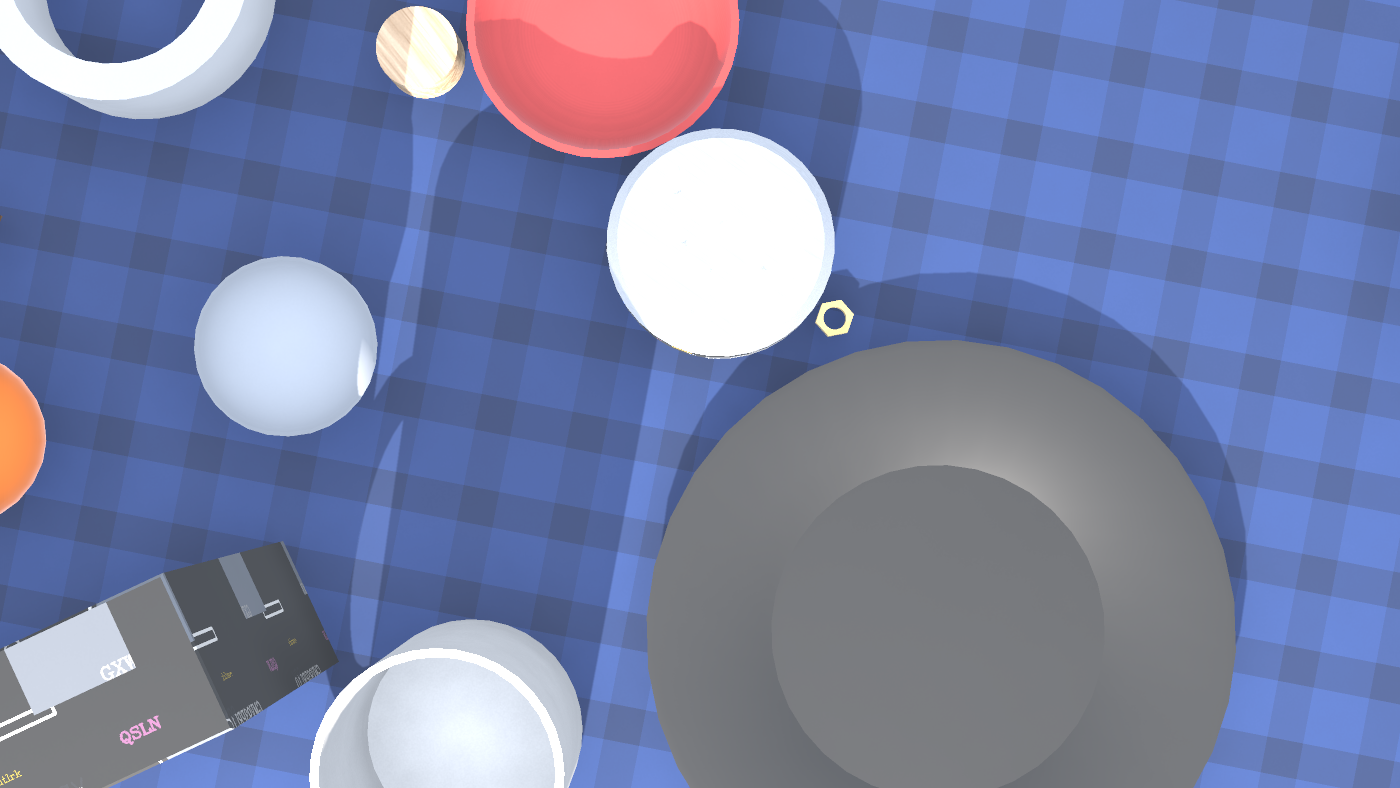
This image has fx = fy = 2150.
Q1. How far is the ball seen at (285,346) located from the nut seen at (834,305)?
A1. 8.2 inches

Q2. Has the ball seen at (285,346) got more than 10 inches of space between it and the camera? Write 1 for yes and 0 for no.
A2. 1

Q3. Quick one: depth of the plate seen at (941,587)?
A3. 32.5 inches

Q4. Range to the nut seen at (834,305)?
A4. 32.4 inches

